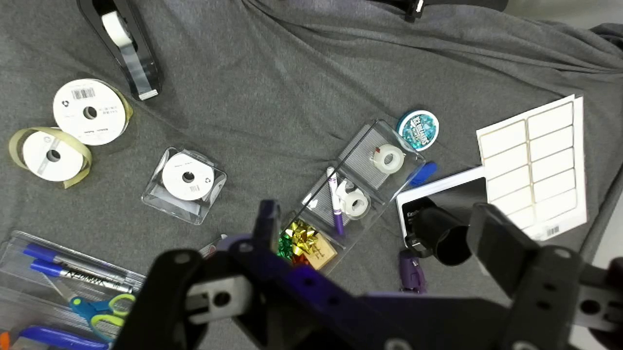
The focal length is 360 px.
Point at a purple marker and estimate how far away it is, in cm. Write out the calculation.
Position in the image: (332, 176)
Endpoints: (330, 166), (341, 234)
Span in the image = sqrt((341 - 330)^2 + (234 - 166)^2) = 69 px
True span ≈ 13.5 cm
Distance from the camera = focal length * true span / span in the image = 360 * 13.5 / 69 = 70.4 cm
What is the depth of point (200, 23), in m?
0.547
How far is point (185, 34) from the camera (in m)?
0.549
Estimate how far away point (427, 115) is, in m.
0.648
